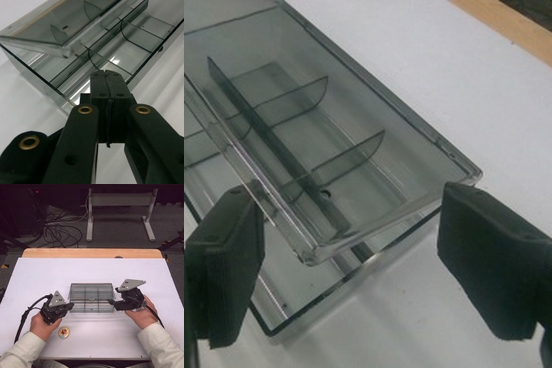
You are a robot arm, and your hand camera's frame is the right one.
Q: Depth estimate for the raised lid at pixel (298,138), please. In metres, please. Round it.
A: 0.22 m.
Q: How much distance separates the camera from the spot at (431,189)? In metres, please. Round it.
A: It's 0.21 m away.
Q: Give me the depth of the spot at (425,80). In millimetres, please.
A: The spot at (425,80) sits about 288 mm away.
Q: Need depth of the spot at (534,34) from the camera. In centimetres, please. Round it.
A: Roughly 40 cm.
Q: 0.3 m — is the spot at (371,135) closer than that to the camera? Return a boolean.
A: True
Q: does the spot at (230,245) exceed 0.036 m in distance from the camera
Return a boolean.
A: True
